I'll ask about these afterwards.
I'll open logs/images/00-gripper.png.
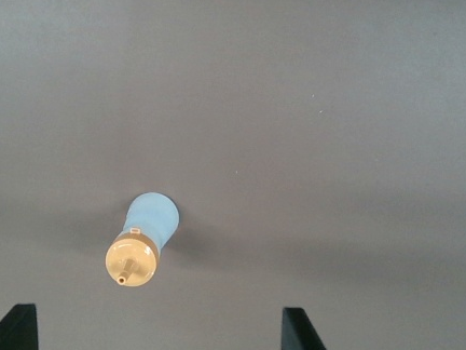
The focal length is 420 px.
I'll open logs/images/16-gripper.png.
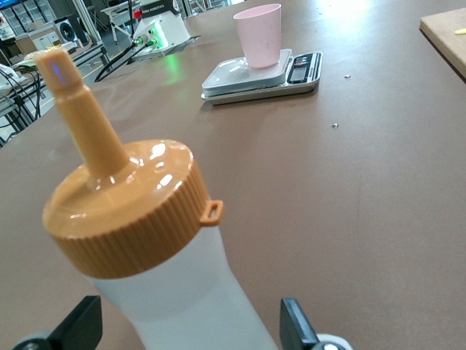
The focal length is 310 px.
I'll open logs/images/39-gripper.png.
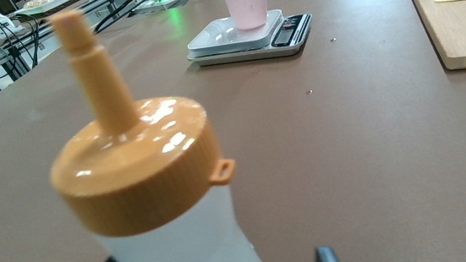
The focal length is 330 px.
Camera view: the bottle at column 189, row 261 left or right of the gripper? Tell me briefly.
left
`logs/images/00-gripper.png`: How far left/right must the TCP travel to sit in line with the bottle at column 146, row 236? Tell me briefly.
Approximately 33 millimetres left.
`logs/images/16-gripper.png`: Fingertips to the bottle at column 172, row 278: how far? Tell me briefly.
76 millimetres in a straight line.
